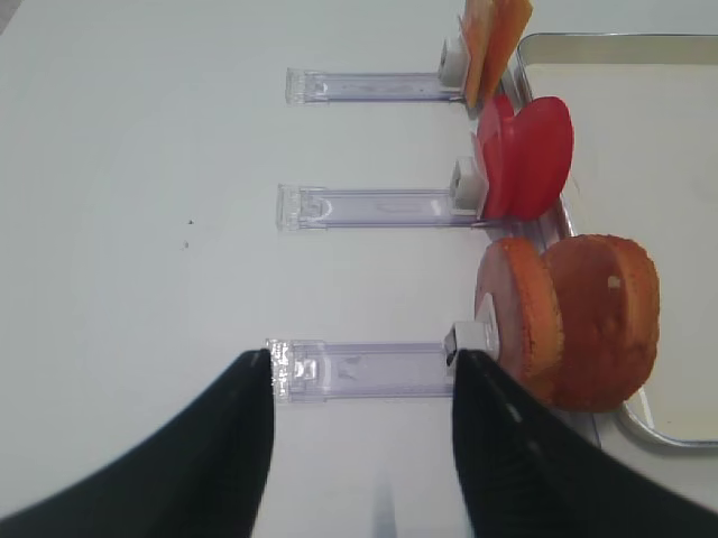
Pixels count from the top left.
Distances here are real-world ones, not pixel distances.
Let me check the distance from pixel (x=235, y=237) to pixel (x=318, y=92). 16.5 centimeters
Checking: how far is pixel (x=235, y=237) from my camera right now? 38.6 centimeters
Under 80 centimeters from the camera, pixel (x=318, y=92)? Yes
